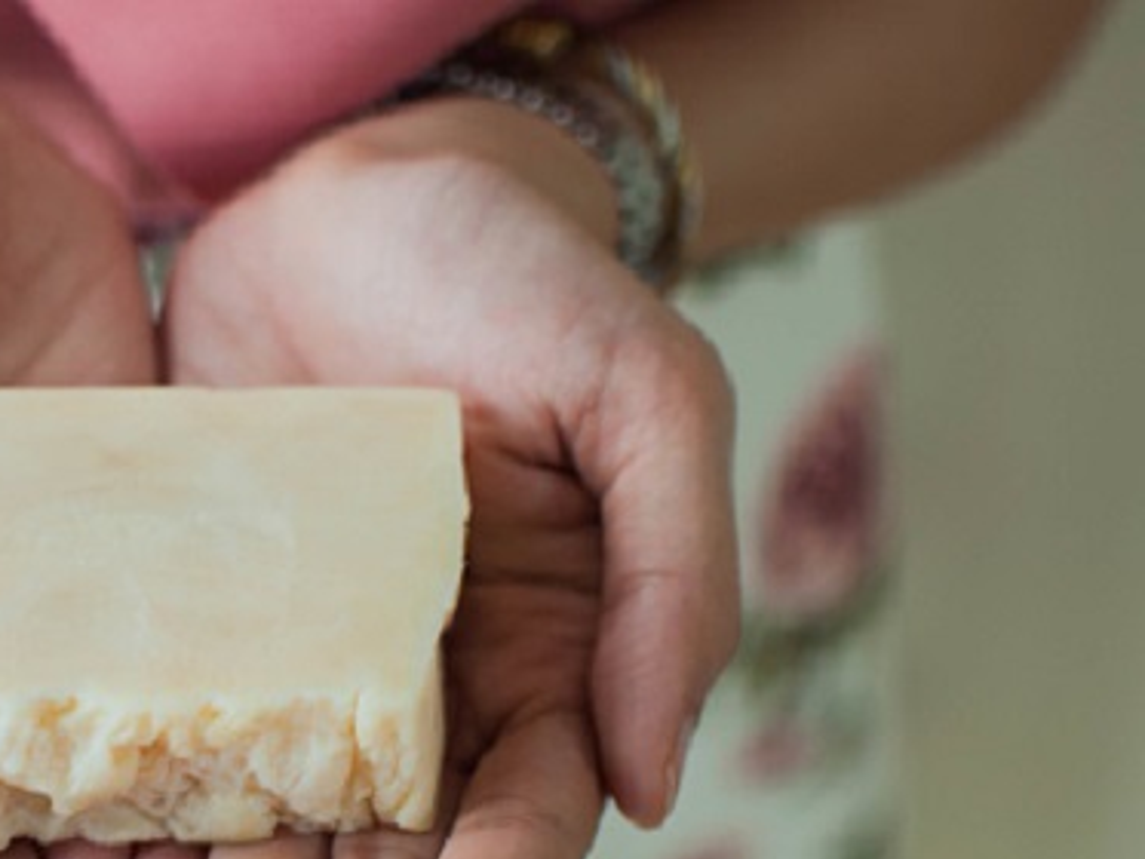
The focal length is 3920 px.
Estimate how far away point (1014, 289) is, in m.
0.751
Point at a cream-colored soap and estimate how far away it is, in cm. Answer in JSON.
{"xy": [102, 618], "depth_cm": 49.9}
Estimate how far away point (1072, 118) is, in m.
0.742
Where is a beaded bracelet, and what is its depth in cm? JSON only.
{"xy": [593, 124], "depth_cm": 60.4}
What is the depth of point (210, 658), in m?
0.495
